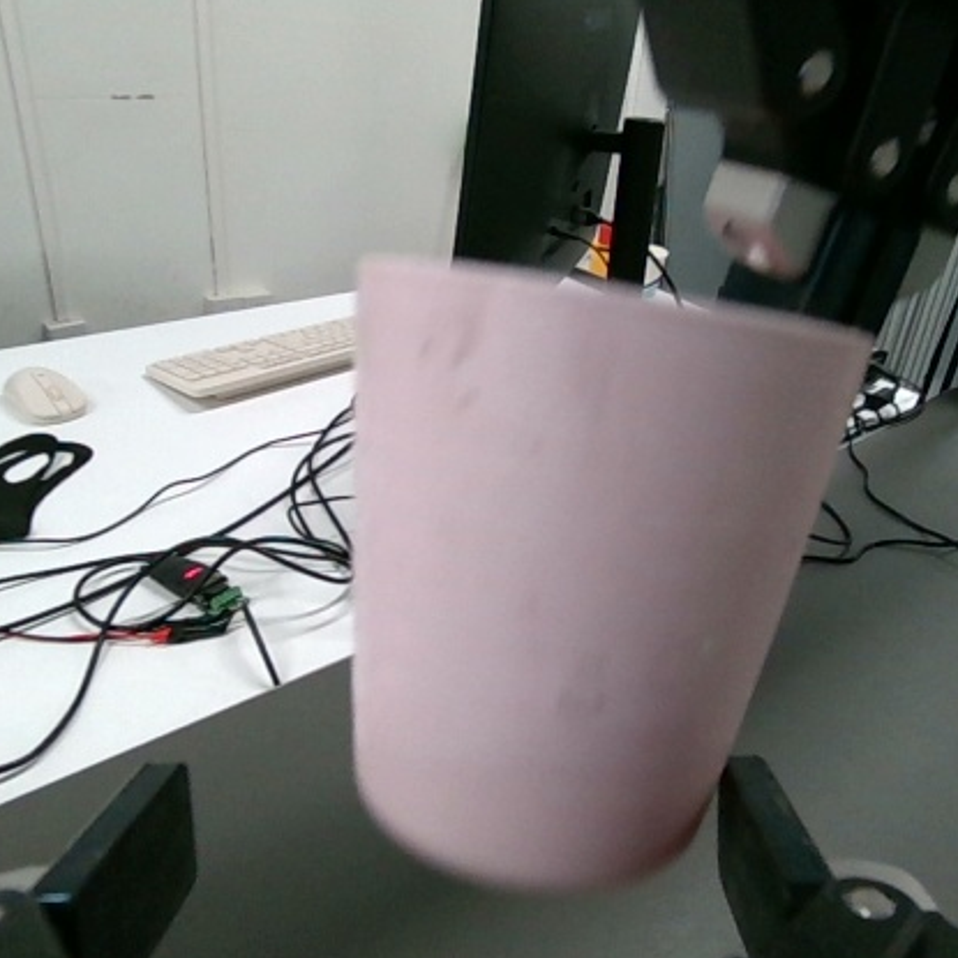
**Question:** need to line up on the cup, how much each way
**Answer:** The end effector points straight at the cup after shifting 0.019 m to the right and 0.055 m up.

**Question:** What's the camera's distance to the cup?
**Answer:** Seen from the camera, the cup lies at a depth of 0.105 m.

